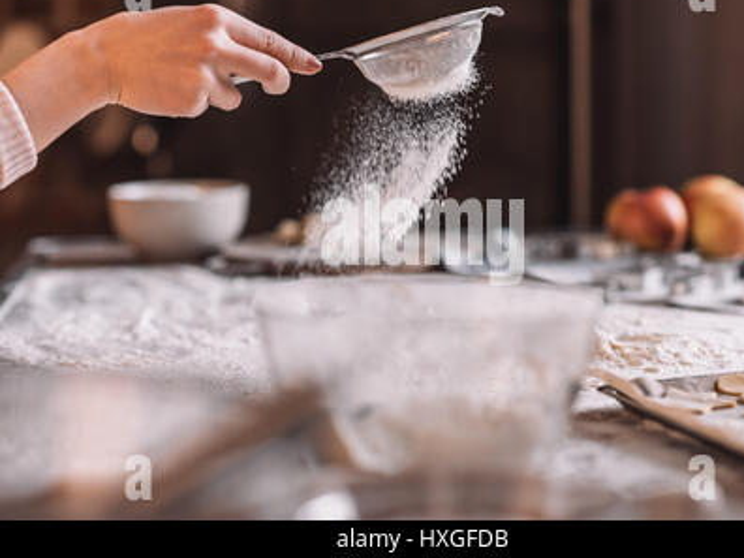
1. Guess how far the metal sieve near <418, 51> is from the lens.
It's about 1.22 meters away.
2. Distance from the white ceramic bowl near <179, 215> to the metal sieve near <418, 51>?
Around 0.49 meters, point to point.
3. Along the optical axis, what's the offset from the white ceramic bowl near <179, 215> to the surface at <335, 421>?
-0.76 meters.
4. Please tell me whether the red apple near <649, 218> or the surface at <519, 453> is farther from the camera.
The red apple near <649, 218> is the more distant one.
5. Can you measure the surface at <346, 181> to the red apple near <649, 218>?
About 0.45 meters.
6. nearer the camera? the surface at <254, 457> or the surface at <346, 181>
Looks like the surface at <254, 457>.
